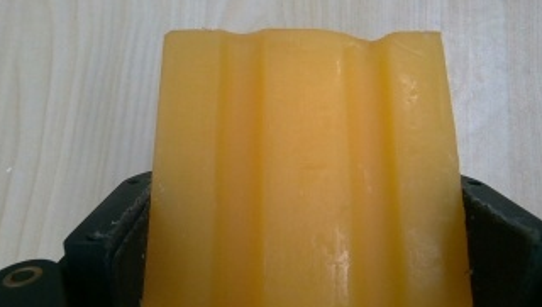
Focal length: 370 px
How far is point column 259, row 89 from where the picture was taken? around 82 mm
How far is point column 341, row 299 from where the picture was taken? around 72 mm
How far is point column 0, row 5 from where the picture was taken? around 223 mm
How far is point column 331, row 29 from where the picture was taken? around 204 mm
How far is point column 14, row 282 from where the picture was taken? around 62 mm
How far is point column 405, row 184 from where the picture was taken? around 78 mm
